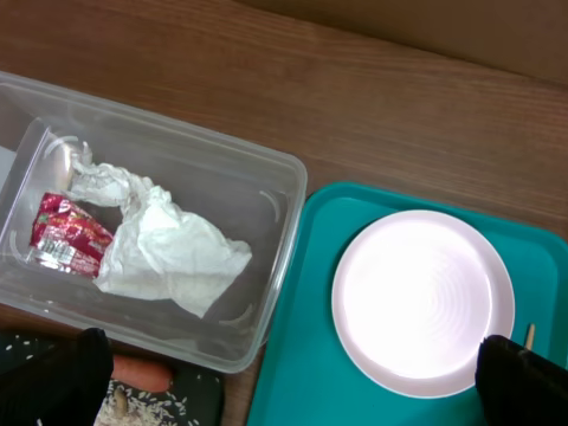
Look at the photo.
how much deeper in the frame is the point at x=321, y=65 than the point at x=28, y=249
In cm, please. Digits only. 6.9
Between the point at x=34, y=126 and the point at x=343, y=88, how far is it? In cm, please. Digits only. 34.8
Distance of the point at x=443, y=136 relative to the point at x=550, y=207? In cm, please. Digits only. 14.4
Let me know the depth of the point at x=34, y=126. In cm, please. Digits only. 42.7
How far is the point at x=405, y=240 from where the picture was taken? In cm, please. Digits only. 40.7
How far is it from the point at x=321, y=65 over to the point at x=405, y=240? In cm, please. Digits only. 22.7
